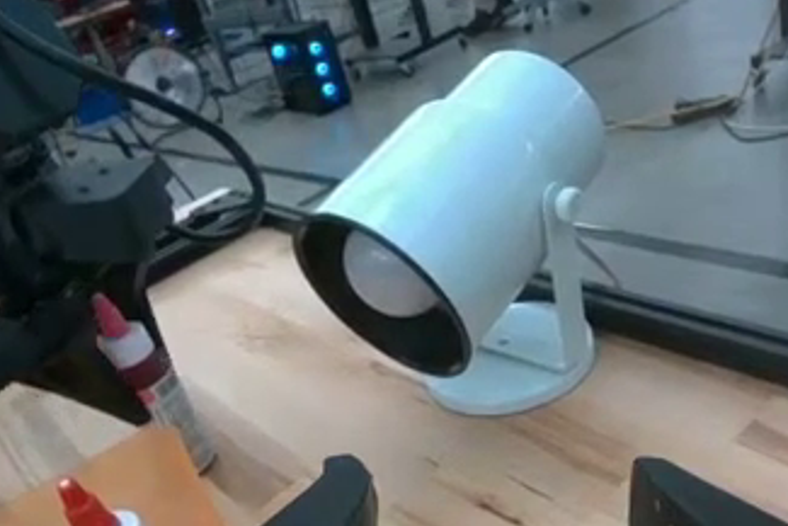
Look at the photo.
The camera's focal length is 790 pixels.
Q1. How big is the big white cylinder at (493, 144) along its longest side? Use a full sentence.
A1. The longest visible dimension of the big white cylinder at (493, 144) is 17.5 centimeters.

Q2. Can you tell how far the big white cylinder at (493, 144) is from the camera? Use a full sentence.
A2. From where the picture was taken, the big white cylinder at (493, 144) is about 37.9 centimeters away.

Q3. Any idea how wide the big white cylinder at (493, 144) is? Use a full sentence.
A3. The real width of the big white cylinder at (493, 144) is roughly 9.8 centimeters.

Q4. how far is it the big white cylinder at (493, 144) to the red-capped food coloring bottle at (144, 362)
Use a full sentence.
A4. In the real scene, the big white cylinder at (493, 144) and the red-capped food coloring bottle at (144, 362) are separated by 21.8 centimeters, point to point.

